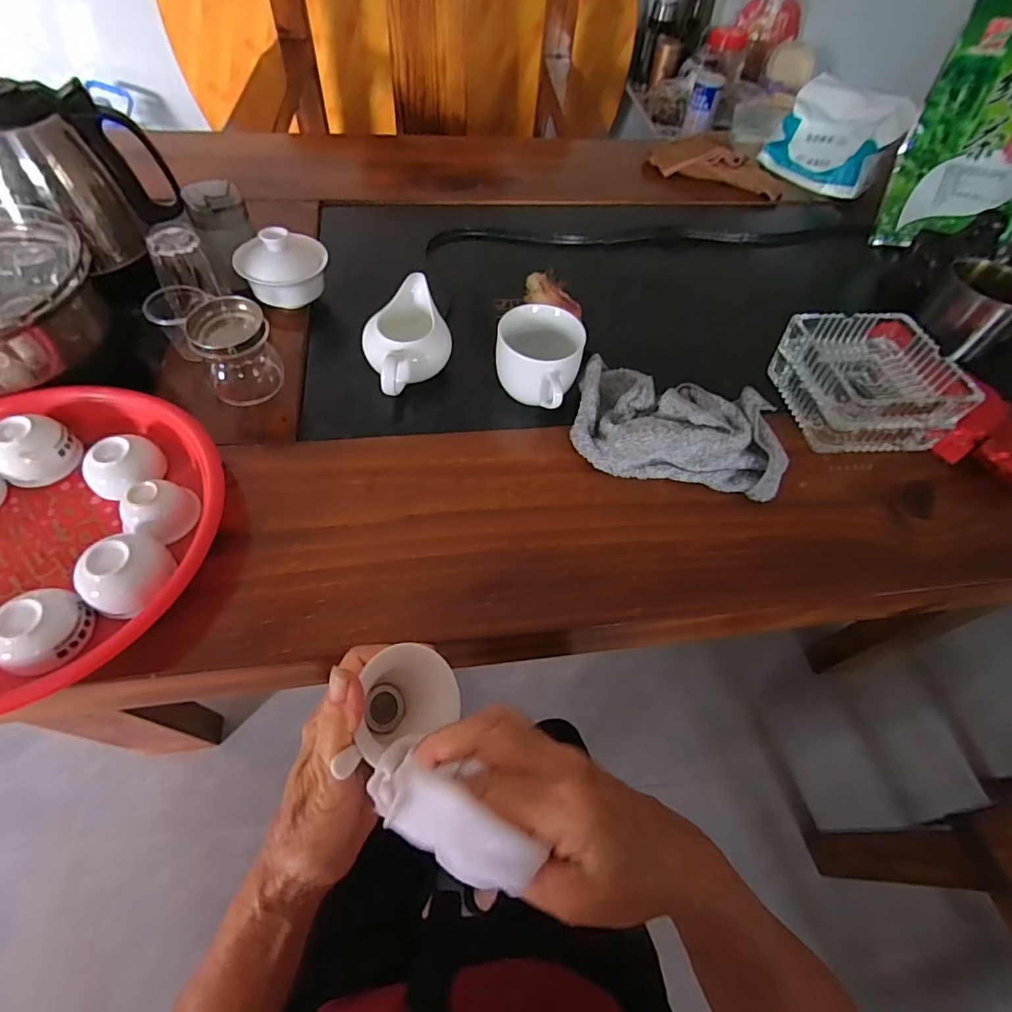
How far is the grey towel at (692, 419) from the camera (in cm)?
44.6
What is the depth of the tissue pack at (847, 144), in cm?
73.7
